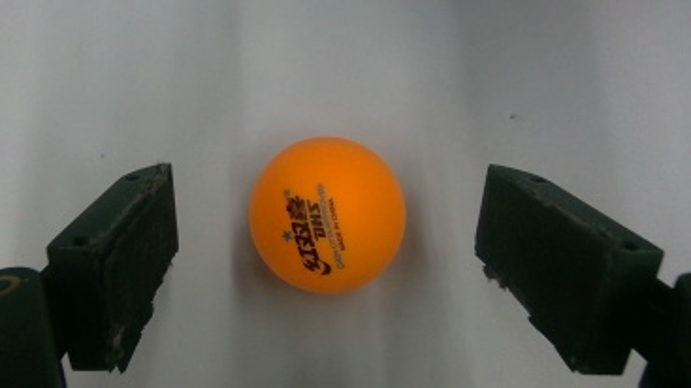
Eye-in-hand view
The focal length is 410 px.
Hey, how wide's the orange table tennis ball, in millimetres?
The orange table tennis ball is approximately 38 millimeters in width.
